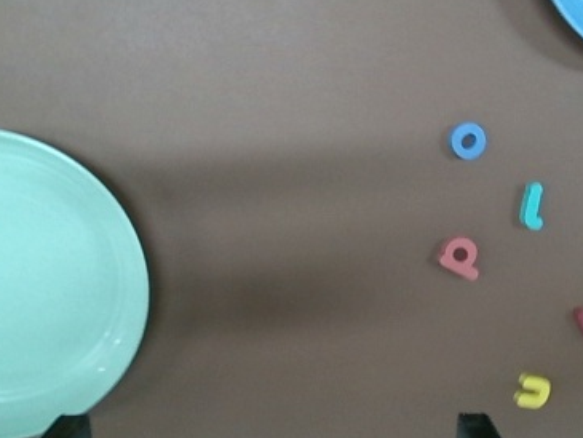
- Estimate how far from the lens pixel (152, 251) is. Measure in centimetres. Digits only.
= 41.2
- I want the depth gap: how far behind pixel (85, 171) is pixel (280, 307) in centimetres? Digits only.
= 6.6
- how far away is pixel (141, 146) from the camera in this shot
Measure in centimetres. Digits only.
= 39.6
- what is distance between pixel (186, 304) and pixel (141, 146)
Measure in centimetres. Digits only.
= 11.0
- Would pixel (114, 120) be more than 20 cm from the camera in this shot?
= yes
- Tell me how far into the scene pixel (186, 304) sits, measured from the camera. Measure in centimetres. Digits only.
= 42.4
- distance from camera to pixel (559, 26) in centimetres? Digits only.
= 41.8
